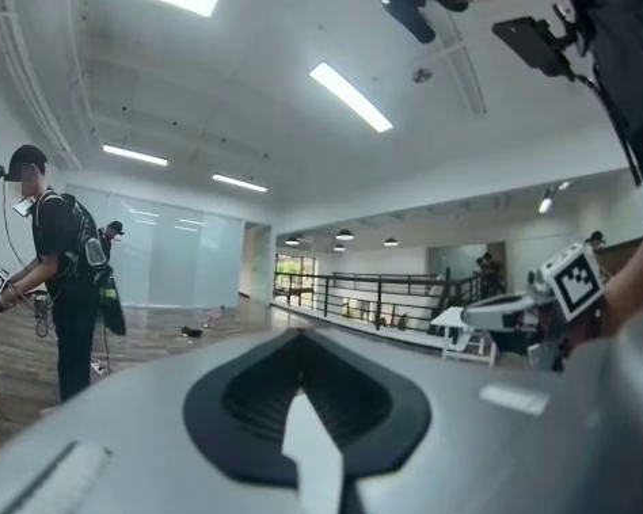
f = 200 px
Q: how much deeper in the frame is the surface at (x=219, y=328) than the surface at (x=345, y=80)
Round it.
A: 5 ft
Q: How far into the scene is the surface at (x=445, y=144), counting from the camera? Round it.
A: 8 ft
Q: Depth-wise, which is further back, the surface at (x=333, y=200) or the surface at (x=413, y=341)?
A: the surface at (x=333, y=200)
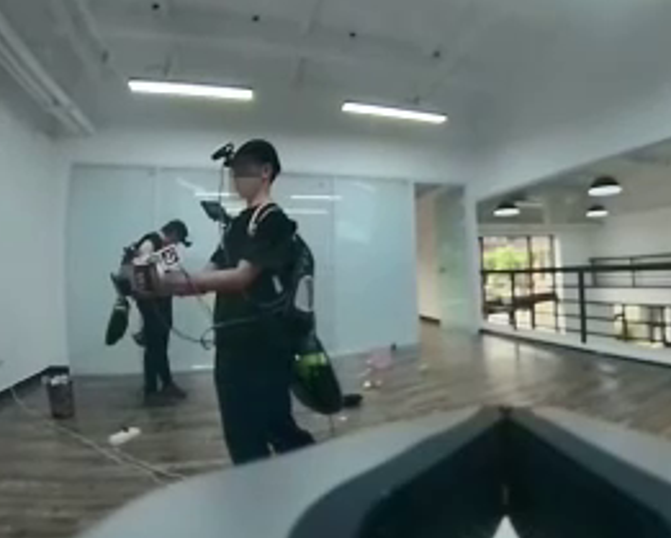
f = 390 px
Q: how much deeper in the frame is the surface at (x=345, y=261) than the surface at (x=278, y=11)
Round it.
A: 5 ft
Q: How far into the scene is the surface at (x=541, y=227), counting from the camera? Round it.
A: 15 ft
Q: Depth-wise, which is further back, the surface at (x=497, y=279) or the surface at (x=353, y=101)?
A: the surface at (x=497, y=279)
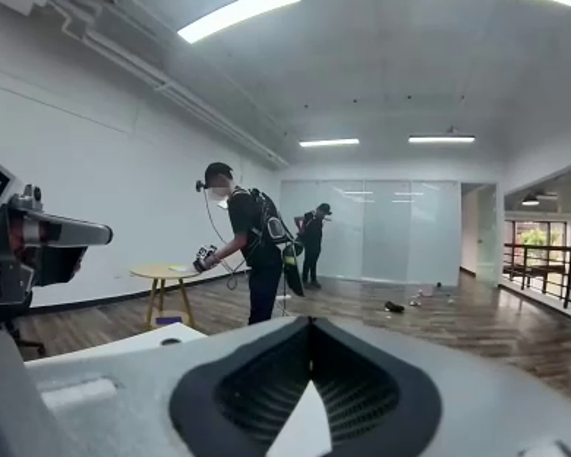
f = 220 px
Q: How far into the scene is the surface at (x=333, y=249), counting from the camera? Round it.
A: 16 ft
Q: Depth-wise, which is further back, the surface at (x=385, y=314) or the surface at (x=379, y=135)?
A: the surface at (x=379, y=135)
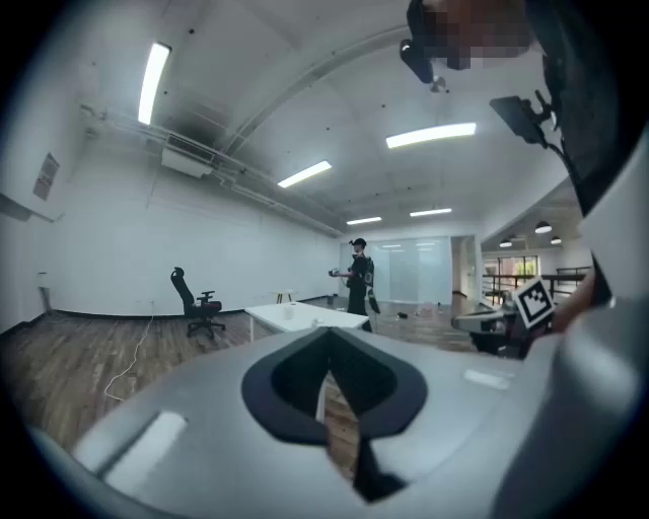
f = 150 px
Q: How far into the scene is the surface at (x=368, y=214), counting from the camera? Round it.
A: 18 ft
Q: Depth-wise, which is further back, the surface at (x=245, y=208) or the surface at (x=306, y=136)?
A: the surface at (x=245, y=208)
